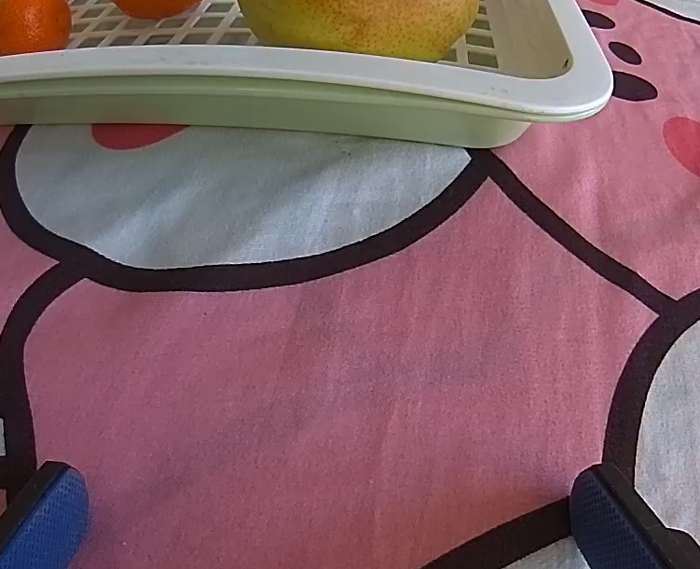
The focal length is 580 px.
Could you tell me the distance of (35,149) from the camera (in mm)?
178

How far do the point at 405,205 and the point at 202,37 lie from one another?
0.112 m

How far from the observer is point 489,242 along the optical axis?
156 millimetres

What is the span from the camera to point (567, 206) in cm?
16.7

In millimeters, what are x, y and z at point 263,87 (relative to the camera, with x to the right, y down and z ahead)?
(-23, -52, 145)

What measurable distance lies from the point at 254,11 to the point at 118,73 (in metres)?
0.045

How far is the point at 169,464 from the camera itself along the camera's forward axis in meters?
0.114

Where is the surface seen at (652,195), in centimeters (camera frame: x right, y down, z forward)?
(10.3, -3.1, 17.4)

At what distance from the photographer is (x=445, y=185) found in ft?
0.556

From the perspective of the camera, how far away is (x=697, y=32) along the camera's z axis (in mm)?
270

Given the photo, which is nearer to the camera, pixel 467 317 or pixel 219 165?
pixel 467 317

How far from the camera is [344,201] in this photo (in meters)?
0.163

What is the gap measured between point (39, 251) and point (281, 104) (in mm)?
84

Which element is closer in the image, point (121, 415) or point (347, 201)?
point (121, 415)

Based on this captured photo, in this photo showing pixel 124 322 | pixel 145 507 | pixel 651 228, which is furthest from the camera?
pixel 651 228

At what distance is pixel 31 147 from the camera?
179 mm

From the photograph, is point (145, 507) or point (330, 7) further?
point (330, 7)

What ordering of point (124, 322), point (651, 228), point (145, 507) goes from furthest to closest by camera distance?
point (651, 228)
point (124, 322)
point (145, 507)

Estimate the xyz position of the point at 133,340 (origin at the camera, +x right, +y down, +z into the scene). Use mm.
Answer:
(-53, 14, 132)

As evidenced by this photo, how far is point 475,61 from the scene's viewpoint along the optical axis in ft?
0.652

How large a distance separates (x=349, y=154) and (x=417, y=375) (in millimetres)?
78

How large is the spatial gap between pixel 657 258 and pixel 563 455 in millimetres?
74

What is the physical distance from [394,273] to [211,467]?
0.220ft
